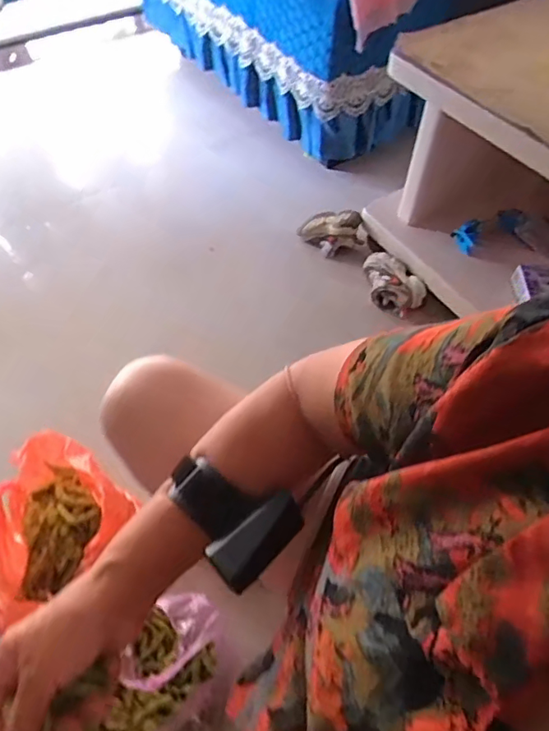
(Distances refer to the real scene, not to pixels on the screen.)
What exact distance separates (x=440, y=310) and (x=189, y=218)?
2.825 ft

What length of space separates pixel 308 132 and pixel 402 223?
14.90 inches

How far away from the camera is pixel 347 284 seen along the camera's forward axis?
1.134 m

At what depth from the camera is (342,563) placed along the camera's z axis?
281mm

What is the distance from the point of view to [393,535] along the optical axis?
0.259 meters

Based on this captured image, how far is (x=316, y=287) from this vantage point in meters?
1.165

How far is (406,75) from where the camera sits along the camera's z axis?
83.0cm

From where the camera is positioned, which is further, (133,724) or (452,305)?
(452,305)

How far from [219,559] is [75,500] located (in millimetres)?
515

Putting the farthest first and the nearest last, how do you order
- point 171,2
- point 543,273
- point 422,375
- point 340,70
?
point 171,2 > point 340,70 > point 543,273 > point 422,375

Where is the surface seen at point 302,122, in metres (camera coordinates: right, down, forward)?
(0.070, -0.596, 1.277)

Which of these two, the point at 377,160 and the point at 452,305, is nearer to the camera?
the point at 452,305

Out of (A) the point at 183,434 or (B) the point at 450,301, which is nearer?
(A) the point at 183,434

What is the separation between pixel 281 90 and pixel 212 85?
1.450 feet

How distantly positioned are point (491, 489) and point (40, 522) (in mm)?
728

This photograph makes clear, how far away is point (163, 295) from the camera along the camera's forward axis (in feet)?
4.227

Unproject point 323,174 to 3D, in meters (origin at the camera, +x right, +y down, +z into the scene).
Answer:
(0.131, -0.511, 1.391)

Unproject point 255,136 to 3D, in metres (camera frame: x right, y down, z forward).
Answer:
(-0.050, -0.596, 1.354)

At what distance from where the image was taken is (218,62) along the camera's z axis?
147.0 centimetres

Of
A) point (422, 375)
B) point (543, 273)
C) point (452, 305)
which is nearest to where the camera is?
point (422, 375)

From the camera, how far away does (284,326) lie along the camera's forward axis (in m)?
1.231

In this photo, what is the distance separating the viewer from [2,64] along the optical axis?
2162 millimetres

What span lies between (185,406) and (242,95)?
47.86 inches
